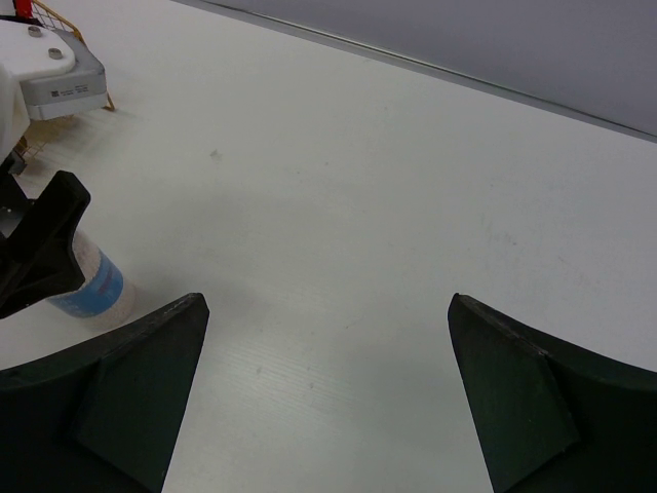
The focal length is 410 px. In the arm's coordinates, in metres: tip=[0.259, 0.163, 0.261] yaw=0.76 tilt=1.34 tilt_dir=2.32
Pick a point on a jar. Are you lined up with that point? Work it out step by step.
Jar: pixel (92, 290)
Where the gripper would land if lowered vertically: (313, 397)
Gap right in the picture ≈ -0.189 m
Gap up in the picture ≈ 0.074 m
Picture right, in the arm's axes = (cos(yaw), sin(yaw)) = (cos(0.76), sin(0.76)) = (0.725, 0.689)
Picture up, in the arm's axes = (-sin(yaw), cos(yaw)) = (-0.689, 0.725)
Move = gap right × picture right + gap up × picture up = -0.189 × (0.725, 0.689) + 0.074 × (-0.689, 0.725) = (-0.188, -0.077) m
New position = tip + move = (0.259, 0.163) + (-0.188, -0.077) = (0.071, 0.086) m
Length of the move = √((-0.188)² + (-0.077)²) = 0.203 m
Lined up (within 0.02 m)? 0.203 ≥ 0.02, so no
